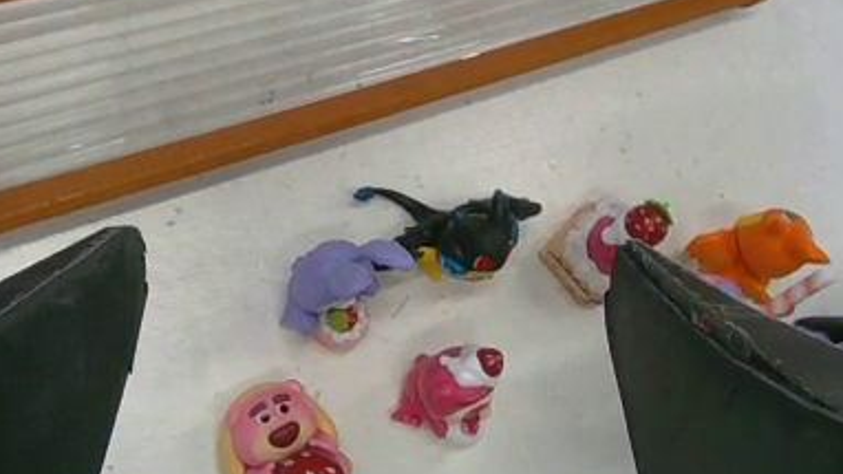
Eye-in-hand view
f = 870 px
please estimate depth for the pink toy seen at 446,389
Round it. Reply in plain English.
Estimated at 0.38 metres.
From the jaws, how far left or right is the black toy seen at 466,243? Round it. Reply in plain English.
It comes to 0.03 metres to the right.
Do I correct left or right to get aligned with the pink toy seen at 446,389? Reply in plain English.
Right for the pink toy seen at 446,389.
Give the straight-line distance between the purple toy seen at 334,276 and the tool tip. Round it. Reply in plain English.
Around 0.22 metres, I'd say.
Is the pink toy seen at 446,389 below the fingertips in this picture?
Yes.
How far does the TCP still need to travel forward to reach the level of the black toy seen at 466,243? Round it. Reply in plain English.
That'd be 0.14 metres.
